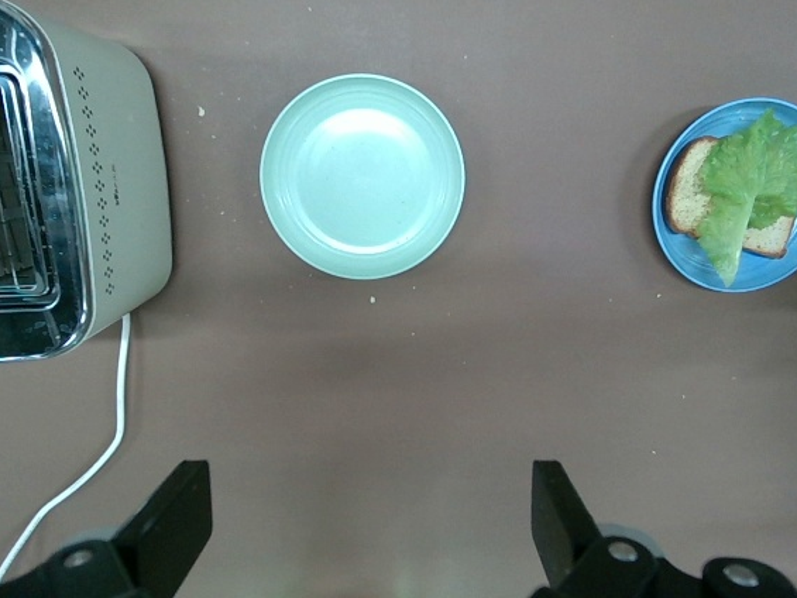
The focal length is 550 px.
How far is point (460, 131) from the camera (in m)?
0.550
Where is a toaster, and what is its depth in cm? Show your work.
Pixel: (62, 224)
Opposite edges: (62, 26), (62, 351)
Size in pixels = 351 - 26 = 325 px
Real size ≈ 23.1 cm
Distance from the camera = focal length × real size / size in pixels = 550 × 23.1 / 325 = 39.1 cm
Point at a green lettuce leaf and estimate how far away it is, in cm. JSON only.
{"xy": [759, 174], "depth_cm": 52.6}
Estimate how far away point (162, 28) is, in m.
0.514
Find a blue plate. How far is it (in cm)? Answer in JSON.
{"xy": [759, 272], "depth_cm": 58.3}
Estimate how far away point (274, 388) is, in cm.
60.0
